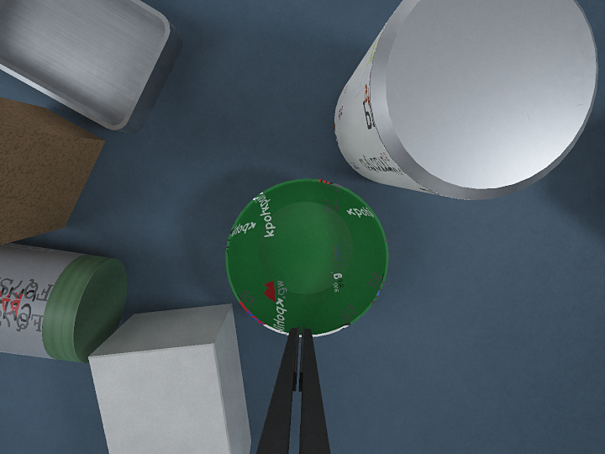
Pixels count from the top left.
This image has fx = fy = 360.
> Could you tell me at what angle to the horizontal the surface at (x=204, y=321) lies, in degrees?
90 degrees
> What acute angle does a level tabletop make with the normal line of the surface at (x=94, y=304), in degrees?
0 degrees
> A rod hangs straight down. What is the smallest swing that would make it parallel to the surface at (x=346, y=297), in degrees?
32 degrees
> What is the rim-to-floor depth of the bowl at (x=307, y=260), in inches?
1.1 inches
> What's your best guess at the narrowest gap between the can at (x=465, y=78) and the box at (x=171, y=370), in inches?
4.6 inches
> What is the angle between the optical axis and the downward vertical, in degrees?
10 degrees
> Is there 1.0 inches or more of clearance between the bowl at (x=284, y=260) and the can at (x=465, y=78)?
No
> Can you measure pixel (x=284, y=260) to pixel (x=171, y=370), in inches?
3.4 inches
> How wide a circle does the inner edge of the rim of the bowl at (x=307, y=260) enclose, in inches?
3.4 inches
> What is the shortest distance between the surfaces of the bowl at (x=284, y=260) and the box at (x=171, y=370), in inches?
0.6 inches
